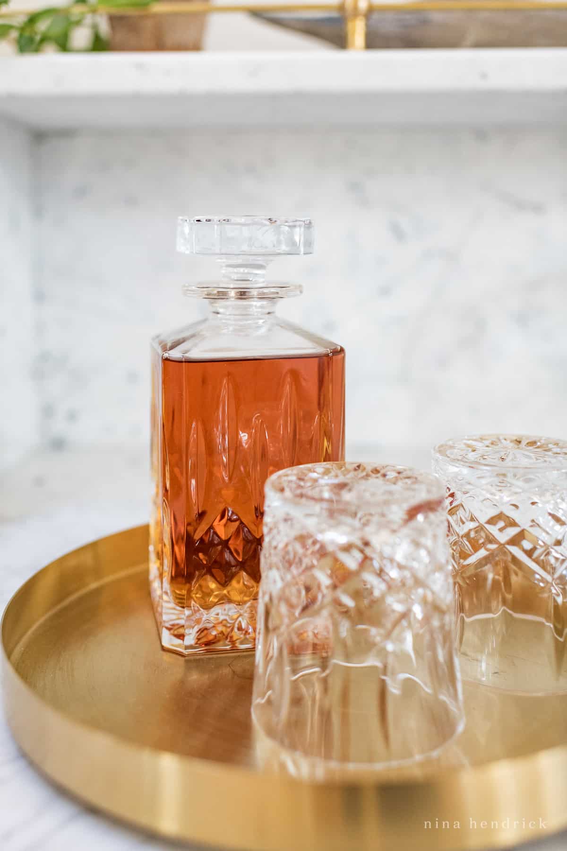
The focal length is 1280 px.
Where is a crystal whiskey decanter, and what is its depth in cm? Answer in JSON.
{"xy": [231, 430], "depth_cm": 61.4}
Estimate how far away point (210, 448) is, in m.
0.615
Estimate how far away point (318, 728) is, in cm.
53.9
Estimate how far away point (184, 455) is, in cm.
61.4
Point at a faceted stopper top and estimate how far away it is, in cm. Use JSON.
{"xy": [245, 236], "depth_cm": 60.0}
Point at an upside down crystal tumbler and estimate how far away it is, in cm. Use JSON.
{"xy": [355, 619], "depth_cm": 56.1}
